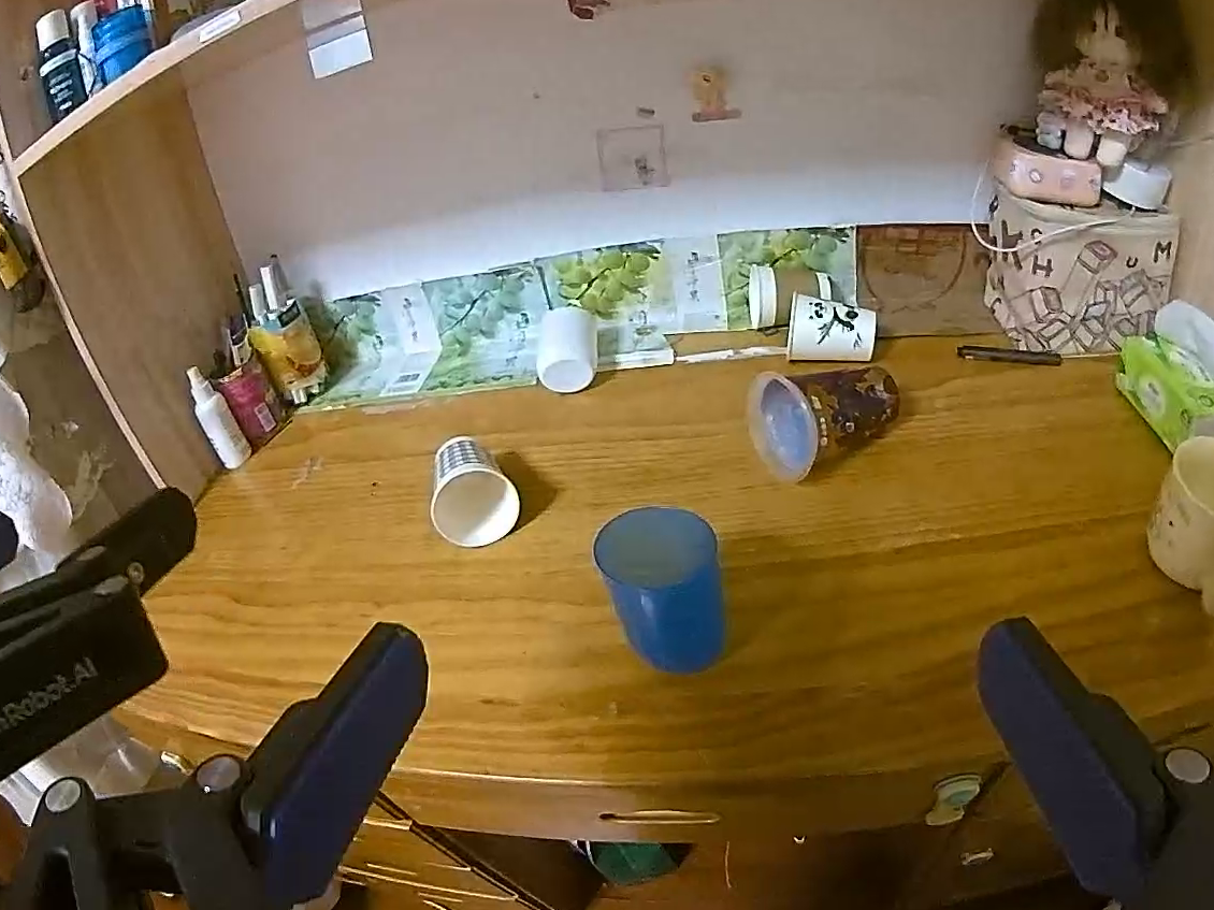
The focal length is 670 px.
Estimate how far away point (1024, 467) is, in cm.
51.4
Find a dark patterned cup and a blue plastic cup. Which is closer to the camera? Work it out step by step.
Dark patterned cup: pixel (820, 418), depth ≈ 49.5 cm
Blue plastic cup: pixel (664, 601), depth ≈ 35.0 cm
Compare the depths: 35.0 < 49.5
Closer to the camera: blue plastic cup
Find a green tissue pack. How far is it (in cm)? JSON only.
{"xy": [1185, 386], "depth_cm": 46.9}
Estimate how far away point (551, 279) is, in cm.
73.9
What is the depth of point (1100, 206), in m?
0.559
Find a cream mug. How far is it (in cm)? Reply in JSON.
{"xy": [1212, 515], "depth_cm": 34.2}
